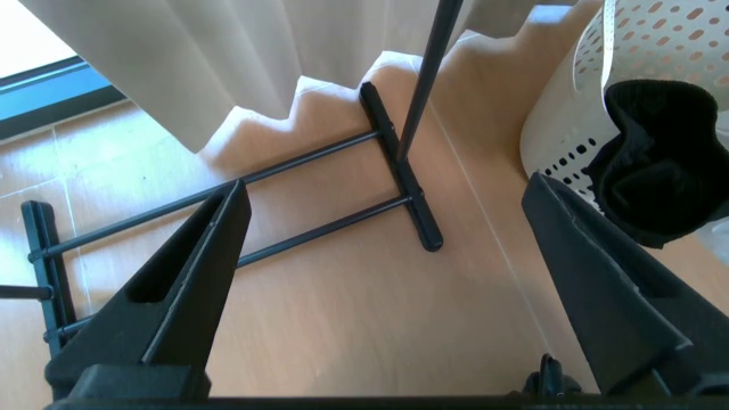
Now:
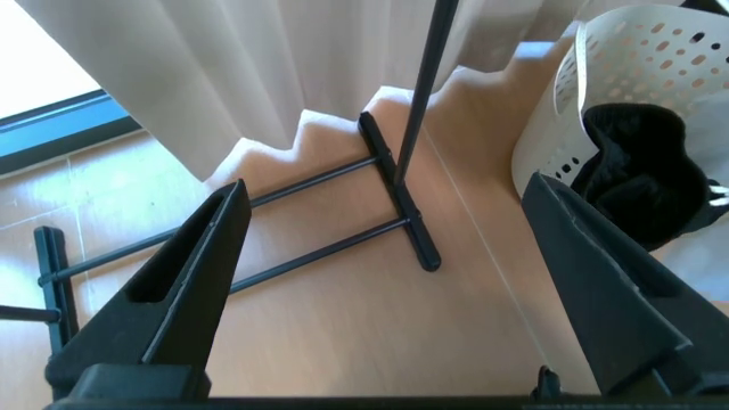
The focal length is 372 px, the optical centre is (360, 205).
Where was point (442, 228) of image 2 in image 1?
[445, 207]
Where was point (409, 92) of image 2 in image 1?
[414, 60]
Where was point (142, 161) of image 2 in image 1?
[132, 132]
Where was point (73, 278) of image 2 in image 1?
[64, 254]
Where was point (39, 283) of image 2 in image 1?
[29, 258]
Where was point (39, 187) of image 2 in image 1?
[24, 158]
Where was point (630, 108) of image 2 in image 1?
[656, 85]
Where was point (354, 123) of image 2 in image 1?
[355, 92]
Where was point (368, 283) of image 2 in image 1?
[368, 262]
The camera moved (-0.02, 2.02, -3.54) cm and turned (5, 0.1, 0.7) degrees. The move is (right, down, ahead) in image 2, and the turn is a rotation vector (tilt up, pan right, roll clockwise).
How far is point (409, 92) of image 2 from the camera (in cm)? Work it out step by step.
Same point in image 1: (414, 60)
Lens distortion: small
Corrected for the turn = (414, 60) rotated by (-5, -0.1, -0.7) degrees = (410, 96)
Disparity in y = 96 - 92 = 4 px, too small to triangulate
Depth ~ 99.4 cm
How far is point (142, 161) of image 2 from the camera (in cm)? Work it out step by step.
Same point in image 1: (132, 132)
Lens distortion: small
Corrected for the turn = (132, 132) rotated by (-5, -0.1, -0.7) degrees = (133, 168)
Disparity in x = 133 - 142 = -9 px, too small to triangulate
Depth ~ 90.0 cm
